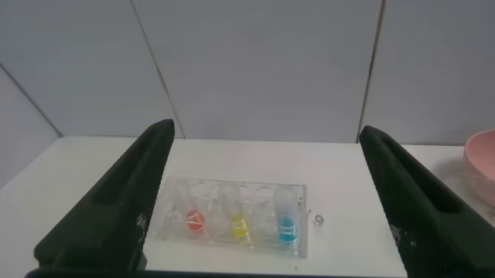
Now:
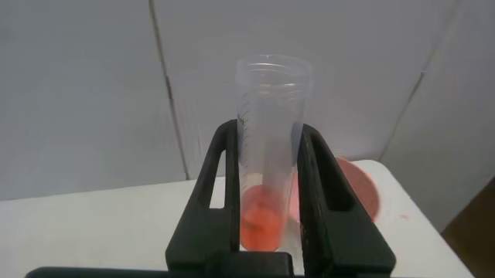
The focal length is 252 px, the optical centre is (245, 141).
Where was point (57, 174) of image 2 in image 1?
[261, 124]
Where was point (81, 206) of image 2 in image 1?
[273, 151]
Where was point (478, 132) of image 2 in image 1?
out of view
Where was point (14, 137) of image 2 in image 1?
[246, 92]
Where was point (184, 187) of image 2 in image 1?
[355, 147]
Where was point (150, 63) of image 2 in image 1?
[366, 37]
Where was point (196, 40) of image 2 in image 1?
[414, 15]
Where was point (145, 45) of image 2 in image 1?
[367, 21]
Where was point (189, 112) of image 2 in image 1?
[383, 81]
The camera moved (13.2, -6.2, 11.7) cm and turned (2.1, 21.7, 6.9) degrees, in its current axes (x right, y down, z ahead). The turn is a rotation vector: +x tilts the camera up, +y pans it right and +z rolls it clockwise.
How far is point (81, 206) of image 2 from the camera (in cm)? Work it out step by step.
Same point in image 1: (273, 151)
Lens distortion: small
Corrected for the turn = (273, 151) rotated by (-2.1, -21.7, -6.9) degrees = (178, 163)
Disparity in x = 178 − 81 = 97 px
Pixels from centre = 178 − 245 = -67 px
Depth = (focal length × move right − pixels from centre × move ahead) / disparity = (252 × 13.2 − (-67) × 11.7) / 97 = (3326.4 − (-783.9)) / 97 = 4110.3 / 97 = 42.4 cm
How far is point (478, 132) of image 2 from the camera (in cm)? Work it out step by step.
Same point in image 1: out of view, so can't triangulate
Depth ≈ 53.2 cm
